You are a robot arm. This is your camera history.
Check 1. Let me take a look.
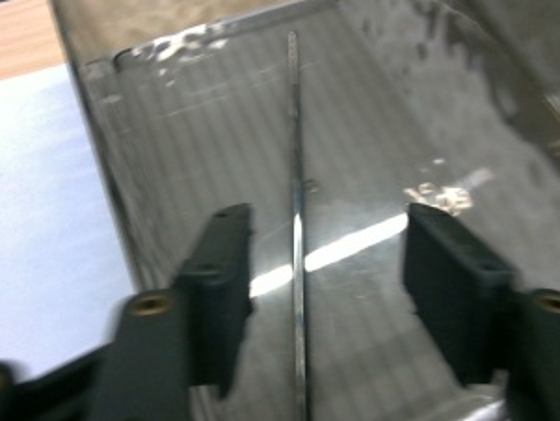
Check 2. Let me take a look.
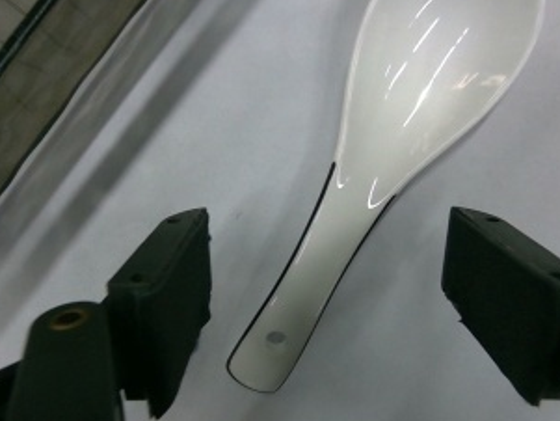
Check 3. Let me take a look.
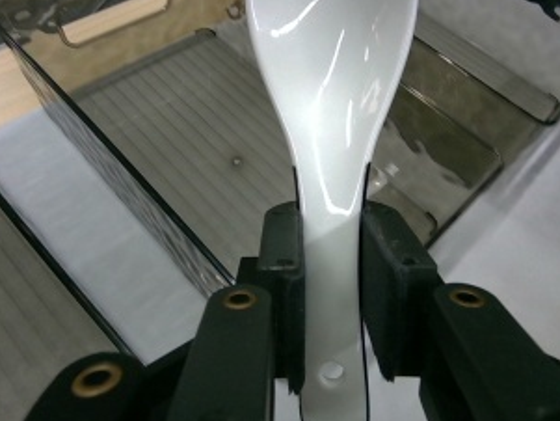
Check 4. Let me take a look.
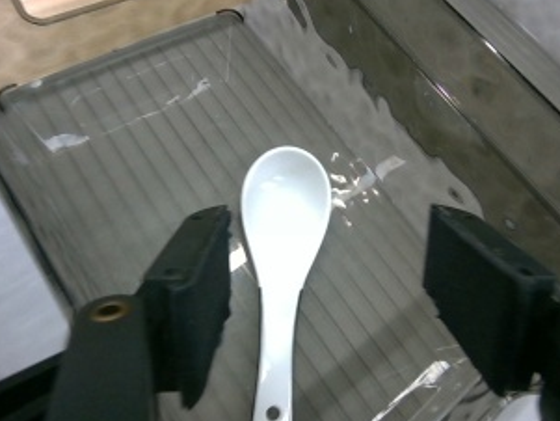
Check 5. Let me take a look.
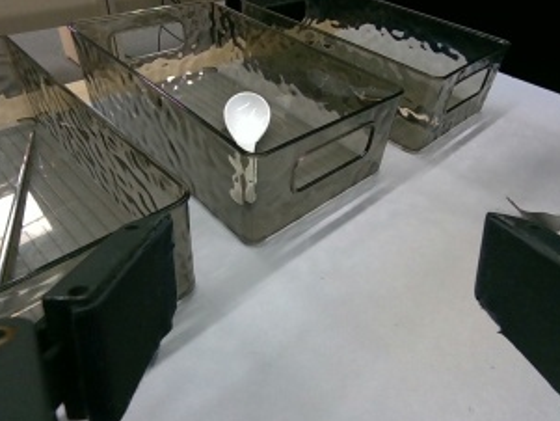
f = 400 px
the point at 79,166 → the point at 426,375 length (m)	0.292
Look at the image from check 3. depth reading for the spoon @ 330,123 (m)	0.083
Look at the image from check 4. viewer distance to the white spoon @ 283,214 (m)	0.191
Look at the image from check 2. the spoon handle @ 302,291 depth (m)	0.119
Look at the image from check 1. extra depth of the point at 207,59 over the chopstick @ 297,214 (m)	0.042
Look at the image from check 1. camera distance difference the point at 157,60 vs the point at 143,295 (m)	0.171
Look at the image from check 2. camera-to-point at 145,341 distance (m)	0.065
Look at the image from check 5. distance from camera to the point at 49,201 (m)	0.295
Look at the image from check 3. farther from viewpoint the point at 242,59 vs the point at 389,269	point at 242,59
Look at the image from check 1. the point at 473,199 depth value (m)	0.203
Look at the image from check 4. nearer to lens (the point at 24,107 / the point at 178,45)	point at 24,107
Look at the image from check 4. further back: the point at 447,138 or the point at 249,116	point at 249,116
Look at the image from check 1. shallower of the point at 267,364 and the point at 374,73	point at 267,364
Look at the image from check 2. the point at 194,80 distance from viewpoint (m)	0.117
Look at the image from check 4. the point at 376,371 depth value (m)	0.185
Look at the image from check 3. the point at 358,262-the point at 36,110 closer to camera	point at 358,262
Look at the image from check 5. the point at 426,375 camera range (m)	0.216
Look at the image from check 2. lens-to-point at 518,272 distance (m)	0.069
